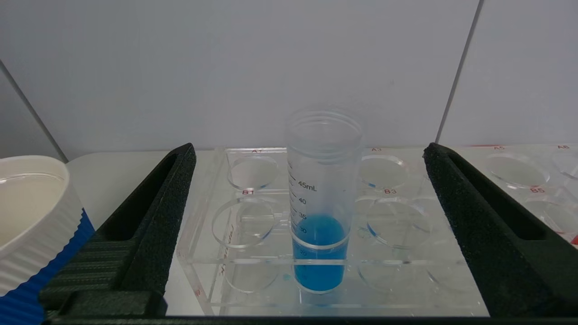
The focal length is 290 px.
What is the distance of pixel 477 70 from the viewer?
250 mm

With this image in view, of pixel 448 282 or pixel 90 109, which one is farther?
pixel 90 109

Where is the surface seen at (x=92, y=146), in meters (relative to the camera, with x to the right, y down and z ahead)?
(-0.216, -0.015, 0.322)

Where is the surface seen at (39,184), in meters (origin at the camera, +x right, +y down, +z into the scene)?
(-0.137, 0.014, 0.161)

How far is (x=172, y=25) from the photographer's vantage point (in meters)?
0.24

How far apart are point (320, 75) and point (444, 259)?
0.17m

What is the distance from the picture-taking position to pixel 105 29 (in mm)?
240

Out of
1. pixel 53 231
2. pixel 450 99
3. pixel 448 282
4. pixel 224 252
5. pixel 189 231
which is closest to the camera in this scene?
pixel 53 231

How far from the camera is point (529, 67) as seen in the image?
24.8cm

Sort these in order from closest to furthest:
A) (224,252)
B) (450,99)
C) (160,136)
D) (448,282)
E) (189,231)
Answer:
(448,282) < (224,252) < (189,231) < (450,99) < (160,136)

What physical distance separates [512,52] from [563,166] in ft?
0.44

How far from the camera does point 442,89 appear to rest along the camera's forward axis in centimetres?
26.0

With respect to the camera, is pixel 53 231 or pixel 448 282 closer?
pixel 53 231

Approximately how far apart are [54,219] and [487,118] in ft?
1.12

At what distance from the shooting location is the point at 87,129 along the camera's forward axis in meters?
0.31

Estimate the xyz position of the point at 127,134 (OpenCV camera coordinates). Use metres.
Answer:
(-0.169, -0.027, 0.309)

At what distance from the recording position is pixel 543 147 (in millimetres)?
306

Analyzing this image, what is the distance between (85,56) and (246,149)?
6.55 inches

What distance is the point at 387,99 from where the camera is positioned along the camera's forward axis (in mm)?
269

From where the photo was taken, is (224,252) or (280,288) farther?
(224,252)

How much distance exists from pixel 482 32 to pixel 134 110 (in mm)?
318

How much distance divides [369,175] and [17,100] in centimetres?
35.5

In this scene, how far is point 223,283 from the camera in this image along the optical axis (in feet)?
0.64
